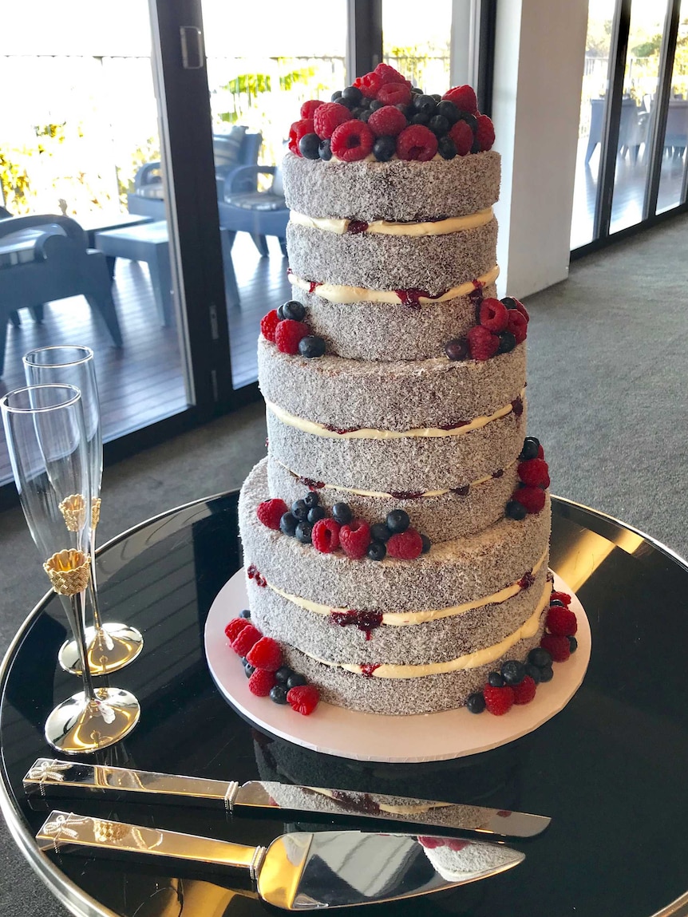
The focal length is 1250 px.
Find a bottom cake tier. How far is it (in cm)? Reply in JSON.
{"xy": [399, 609], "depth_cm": 88.6}
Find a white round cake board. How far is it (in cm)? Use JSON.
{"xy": [378, 726], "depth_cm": 90.1}
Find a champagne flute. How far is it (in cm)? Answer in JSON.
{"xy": [84, 377], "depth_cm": 95.1}
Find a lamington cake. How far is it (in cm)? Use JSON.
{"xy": [395, 422], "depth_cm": 85.8}
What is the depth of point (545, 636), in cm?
97.6
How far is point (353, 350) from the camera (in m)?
0.880
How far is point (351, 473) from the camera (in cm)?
87.9
